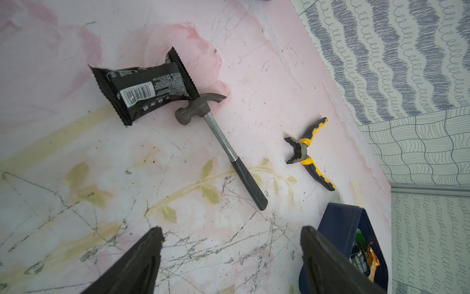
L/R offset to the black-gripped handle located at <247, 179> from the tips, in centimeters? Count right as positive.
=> +2.0
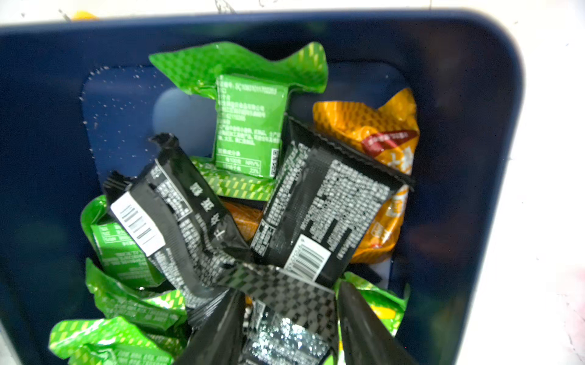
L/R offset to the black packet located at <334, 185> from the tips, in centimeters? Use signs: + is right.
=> +1.7
